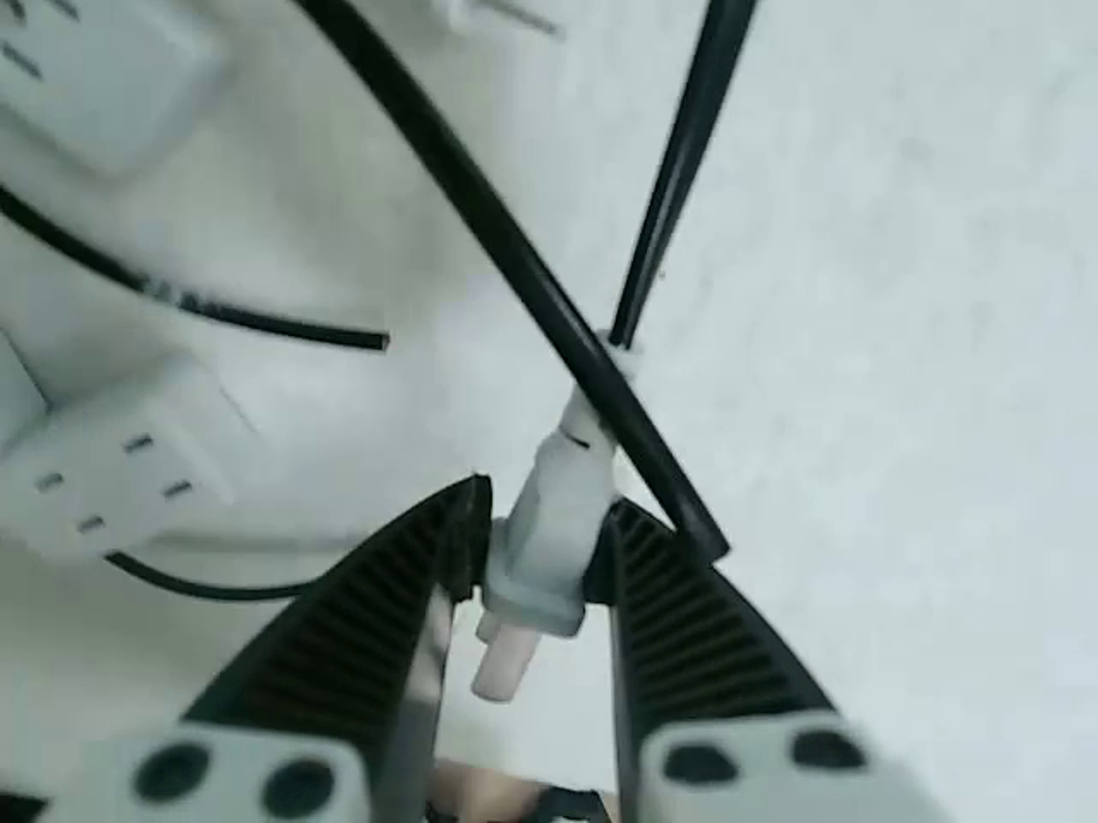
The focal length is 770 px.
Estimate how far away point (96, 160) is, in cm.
12.1
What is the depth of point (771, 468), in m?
0.169
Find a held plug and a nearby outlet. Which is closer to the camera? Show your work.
Held plug: pixel (558, 482), depth ≈ 11.7 cm
Nearby outlet: pixel (120, 453), depth ≈ 15.5 cm
Compare the depths: 11.7 < 15.5
Closer to the camera: held plug
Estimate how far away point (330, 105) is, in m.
0.136
